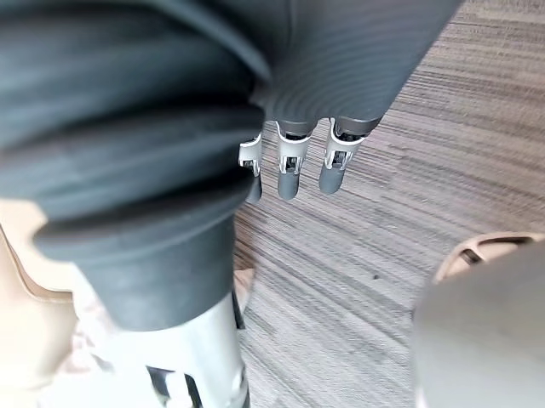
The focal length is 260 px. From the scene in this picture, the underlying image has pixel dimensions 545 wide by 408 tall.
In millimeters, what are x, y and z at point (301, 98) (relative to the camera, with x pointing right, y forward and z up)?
(10, 77, 35)

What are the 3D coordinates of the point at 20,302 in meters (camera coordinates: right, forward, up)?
(-0.475, 0.490, -0.170)

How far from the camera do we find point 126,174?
0.046m

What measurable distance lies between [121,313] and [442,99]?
654 millimetres

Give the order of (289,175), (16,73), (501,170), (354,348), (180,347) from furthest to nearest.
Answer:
(354,348), (501,170), (289,175), (180,347), (16,73)

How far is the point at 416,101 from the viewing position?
0.541m

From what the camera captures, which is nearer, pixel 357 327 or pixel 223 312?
pixel 223 312

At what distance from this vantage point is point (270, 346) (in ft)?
2.086

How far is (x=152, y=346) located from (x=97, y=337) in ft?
1.671

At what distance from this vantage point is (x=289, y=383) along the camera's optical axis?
60.1 centimetres

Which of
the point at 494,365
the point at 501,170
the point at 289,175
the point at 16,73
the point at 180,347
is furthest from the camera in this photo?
the point at 501,170

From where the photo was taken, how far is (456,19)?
1.712 feet

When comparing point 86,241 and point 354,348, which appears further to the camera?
point 354,348

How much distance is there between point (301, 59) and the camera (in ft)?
0.203

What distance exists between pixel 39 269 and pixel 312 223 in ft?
1.861

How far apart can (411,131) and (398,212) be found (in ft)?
0.572

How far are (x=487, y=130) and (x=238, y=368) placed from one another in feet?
2.017

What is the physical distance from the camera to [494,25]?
48.8cm

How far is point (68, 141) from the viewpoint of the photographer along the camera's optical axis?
0.042m

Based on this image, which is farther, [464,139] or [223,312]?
[464,139]

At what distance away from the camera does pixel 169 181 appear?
0.051 meters

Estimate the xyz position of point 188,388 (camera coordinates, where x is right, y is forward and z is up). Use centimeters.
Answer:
(-2.1, 7.0, -4.8)

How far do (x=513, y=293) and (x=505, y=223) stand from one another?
0.463 metres
